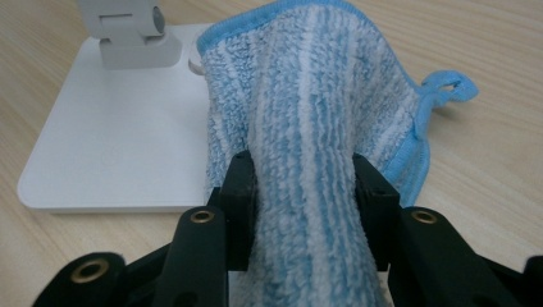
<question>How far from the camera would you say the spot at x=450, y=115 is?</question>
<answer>I'd say 15.2 cm.</answer>
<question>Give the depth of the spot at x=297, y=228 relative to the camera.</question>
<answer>Approximately 6.4 cm.</answer>
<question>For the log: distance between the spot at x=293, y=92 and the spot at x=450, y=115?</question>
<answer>It's about 11.6 cm.</answer>
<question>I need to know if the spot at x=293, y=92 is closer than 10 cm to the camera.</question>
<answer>yep</answer>
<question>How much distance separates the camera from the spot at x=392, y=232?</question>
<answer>It's about 6.8 cm away.</answer>
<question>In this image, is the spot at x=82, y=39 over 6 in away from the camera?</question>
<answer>yep</answer>
